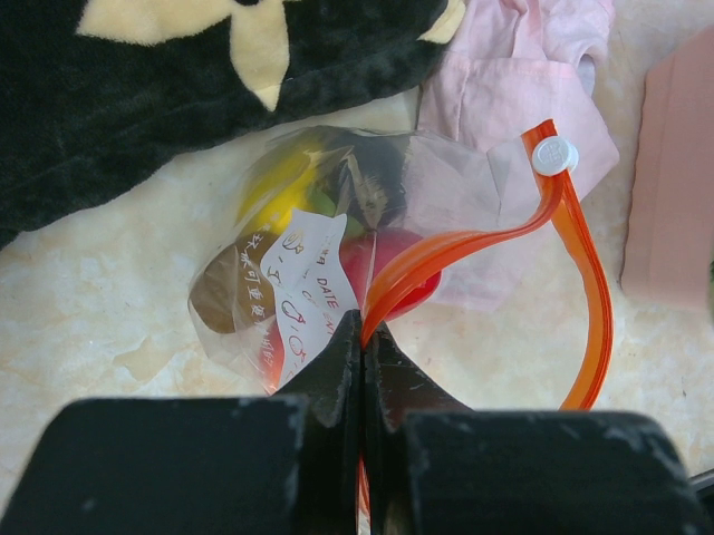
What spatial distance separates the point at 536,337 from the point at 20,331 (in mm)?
418

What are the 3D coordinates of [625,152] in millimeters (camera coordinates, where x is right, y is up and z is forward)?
(267, 118, 439)

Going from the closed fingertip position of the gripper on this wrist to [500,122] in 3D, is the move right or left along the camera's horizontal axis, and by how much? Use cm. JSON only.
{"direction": "right", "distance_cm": 10.5}

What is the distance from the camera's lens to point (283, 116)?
11.89 inches

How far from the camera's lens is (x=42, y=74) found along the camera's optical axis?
0.20 m

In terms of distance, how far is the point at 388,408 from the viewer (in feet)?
0.24

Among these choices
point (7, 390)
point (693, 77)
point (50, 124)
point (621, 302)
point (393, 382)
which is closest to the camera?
point (393, 382)

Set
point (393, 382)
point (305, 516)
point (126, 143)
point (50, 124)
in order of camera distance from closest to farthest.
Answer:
point (305, 516)
point (393, 382)
point (50, 124)
point (126, 143)

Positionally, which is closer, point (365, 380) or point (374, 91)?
point (365, 380)

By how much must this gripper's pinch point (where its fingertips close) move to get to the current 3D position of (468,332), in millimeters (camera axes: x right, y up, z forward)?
(93, -39, 241)

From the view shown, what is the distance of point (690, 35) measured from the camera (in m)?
0.47

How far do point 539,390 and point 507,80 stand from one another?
27.4cm

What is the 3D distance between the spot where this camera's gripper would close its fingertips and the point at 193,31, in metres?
0.18

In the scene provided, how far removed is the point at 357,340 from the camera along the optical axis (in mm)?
118

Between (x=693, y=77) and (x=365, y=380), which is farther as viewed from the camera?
(x=693, y=77)

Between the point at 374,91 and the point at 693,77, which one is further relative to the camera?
the point at 693,77

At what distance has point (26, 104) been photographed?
0.20 metres

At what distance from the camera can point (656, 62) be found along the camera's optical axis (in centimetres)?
45.4

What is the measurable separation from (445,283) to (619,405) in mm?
225

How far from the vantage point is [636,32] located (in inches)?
17.71

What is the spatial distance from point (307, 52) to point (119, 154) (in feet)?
0.44

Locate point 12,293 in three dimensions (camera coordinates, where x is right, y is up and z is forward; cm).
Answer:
(-24.9, -1.8, 30.7)

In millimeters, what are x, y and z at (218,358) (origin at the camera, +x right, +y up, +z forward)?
(-109, -68, 326)

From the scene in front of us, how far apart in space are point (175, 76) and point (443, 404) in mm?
238

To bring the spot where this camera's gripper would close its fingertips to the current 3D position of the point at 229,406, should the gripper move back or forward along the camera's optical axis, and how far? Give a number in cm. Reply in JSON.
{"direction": "back", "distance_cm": 11.5}

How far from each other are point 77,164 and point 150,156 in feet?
0.14

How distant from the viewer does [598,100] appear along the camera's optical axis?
0.43 metres
